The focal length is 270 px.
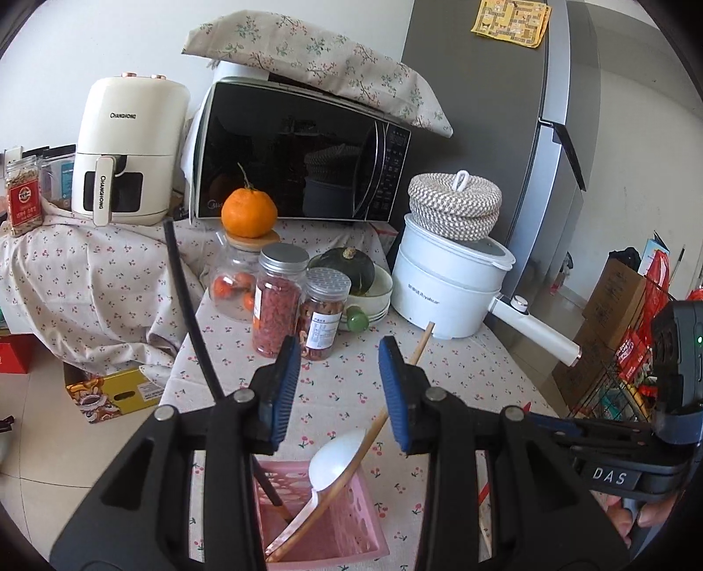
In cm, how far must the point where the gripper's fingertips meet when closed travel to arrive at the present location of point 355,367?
25.9

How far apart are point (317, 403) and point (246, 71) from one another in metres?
0.501

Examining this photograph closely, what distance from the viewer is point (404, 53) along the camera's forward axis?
2.326ft

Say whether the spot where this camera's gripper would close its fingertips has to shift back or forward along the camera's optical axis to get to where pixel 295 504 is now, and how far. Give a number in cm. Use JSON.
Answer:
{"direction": "forward", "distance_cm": 4.2}

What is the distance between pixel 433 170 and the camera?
28.07 inches

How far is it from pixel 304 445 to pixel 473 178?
512 mm

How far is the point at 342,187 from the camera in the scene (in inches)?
21.87

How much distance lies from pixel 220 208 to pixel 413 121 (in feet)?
1.473

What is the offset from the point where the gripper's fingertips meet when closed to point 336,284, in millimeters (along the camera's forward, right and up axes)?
(202, -4, 25)

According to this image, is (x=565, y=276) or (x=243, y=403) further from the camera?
(x=565, y=276)

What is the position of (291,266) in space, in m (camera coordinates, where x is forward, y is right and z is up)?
(0.295, -0.053, 0.010)

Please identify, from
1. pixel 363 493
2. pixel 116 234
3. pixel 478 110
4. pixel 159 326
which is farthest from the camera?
pixel 478 110

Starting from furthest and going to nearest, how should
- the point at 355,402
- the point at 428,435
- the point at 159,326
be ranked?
1. the point at 159,326
2. the point at 355,402
3. the point at 428,435

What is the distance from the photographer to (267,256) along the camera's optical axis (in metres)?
0.290

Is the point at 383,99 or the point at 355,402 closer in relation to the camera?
the point at 355,402

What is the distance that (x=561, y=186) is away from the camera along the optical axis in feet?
1.636

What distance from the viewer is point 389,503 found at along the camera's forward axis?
0.194 m

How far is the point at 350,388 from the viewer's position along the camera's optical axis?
33.4cm

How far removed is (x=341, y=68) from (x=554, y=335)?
0.613 meters

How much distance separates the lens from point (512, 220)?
54.7 centimetres

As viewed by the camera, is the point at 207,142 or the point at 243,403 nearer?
the point at 243,403

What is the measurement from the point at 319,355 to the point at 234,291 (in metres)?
0.167

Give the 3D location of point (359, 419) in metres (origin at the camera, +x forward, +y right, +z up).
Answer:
(0.291, 0.023, -0.171)

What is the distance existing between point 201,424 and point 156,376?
1.741ft

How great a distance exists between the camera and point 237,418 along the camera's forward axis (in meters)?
0.065

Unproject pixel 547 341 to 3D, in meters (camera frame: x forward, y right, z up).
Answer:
(0.361, 0.365, -0.115)

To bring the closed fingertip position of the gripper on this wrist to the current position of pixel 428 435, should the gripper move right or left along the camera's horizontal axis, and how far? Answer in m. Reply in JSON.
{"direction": "right", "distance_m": 0.027}
